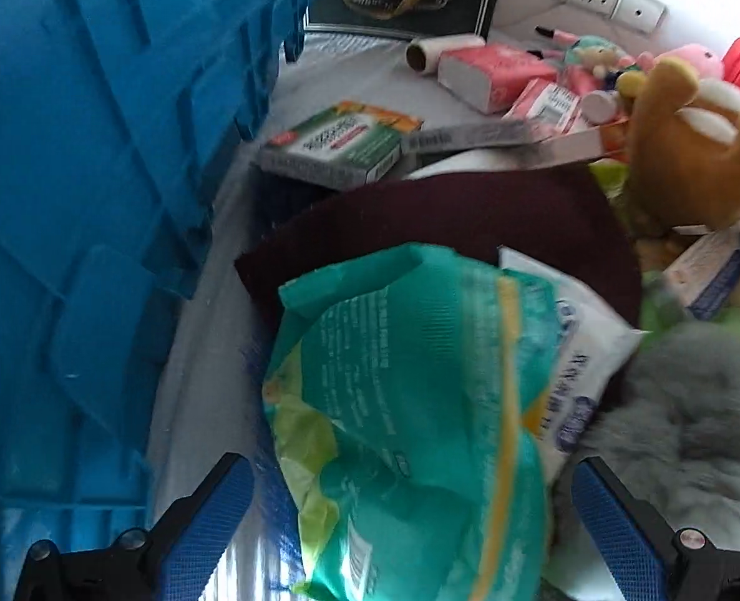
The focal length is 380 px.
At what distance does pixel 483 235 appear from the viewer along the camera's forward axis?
16.0 centimetres

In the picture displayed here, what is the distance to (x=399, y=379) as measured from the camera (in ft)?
0.318

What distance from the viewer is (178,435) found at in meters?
0.211

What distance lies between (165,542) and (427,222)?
14.4 cm

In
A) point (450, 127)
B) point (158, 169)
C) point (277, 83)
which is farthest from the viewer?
point (277, 83)

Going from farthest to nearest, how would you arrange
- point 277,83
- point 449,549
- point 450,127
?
point 277,83
point 450,127
point 449,549

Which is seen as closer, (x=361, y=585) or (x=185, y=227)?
(x=361, y=585)

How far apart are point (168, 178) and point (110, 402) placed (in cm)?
8.8

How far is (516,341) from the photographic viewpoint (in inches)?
3.56

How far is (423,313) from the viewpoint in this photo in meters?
0.096

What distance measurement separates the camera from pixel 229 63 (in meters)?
0.163

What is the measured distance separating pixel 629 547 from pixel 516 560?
1.48 inches

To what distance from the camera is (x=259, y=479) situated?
0.625 feet

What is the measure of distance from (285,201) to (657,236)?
265 mm

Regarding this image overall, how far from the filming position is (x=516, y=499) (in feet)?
0.282

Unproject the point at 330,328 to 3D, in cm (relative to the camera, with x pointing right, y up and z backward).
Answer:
(-1.2, -0.8, -11.1)

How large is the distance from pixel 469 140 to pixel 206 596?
354mm

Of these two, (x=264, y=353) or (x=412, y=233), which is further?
(x=264, y=353)

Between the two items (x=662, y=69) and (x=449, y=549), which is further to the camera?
(x=662, y=69)

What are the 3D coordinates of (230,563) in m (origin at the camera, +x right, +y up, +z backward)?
(-0.088, -0.151, -0.177)

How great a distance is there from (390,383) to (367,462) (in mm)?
28

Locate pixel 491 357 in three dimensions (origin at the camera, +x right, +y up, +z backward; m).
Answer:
(0.030, -0.014, -0.089)

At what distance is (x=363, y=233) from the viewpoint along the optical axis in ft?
0.502
